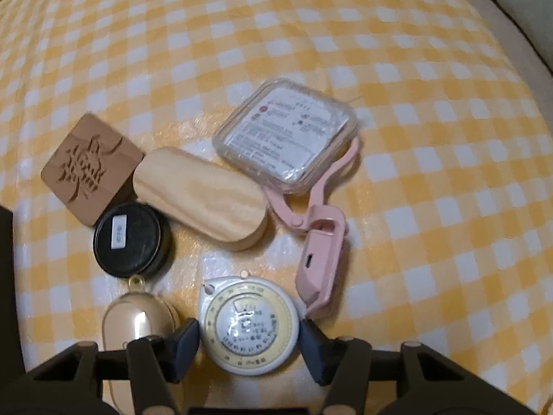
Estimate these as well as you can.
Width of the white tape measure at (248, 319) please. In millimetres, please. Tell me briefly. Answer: The white tape measure at (248, 319) measures 45 mm across.
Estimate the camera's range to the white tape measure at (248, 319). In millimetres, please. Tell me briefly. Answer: The white tape measure at (248, 319) appears at a camera distance of 136 mm.
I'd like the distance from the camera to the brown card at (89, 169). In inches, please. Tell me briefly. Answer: The brown card at (89, 169) has a depth from the camera of 7.4 in.
